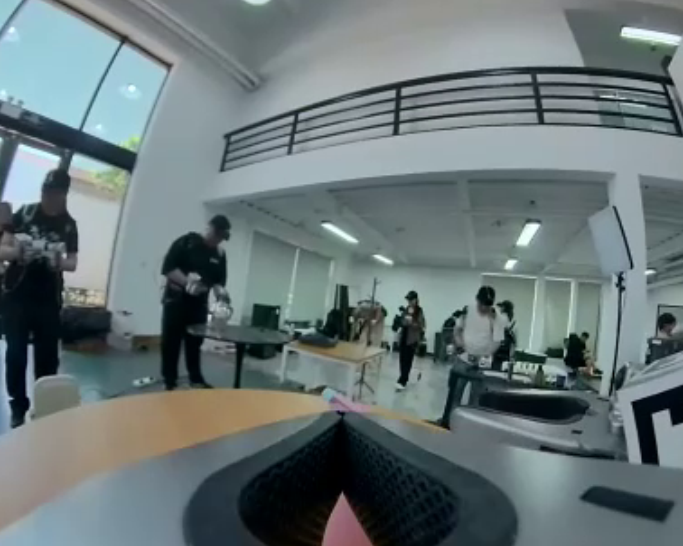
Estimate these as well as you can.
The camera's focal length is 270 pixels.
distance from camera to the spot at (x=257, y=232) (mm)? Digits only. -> 4352
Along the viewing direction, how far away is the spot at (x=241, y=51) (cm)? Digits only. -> 321
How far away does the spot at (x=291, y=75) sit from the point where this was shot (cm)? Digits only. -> 311
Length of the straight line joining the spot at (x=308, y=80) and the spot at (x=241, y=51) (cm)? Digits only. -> 136
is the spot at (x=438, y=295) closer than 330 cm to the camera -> No
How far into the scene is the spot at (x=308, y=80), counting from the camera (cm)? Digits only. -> 296
